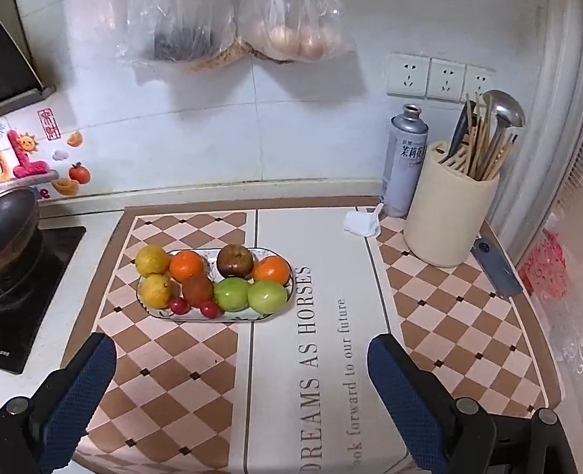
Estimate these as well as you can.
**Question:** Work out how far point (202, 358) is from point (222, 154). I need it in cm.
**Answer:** The distance is about 42.3cm.

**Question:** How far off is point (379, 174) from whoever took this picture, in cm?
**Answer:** Estimated at 74.1cm.

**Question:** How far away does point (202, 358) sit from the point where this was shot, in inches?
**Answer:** Estimated at 18.6in.

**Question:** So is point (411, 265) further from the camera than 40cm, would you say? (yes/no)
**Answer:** yes

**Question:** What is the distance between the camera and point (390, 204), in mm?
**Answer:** I'd estimate 701mm.

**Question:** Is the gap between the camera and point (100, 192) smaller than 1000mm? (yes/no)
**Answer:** yes

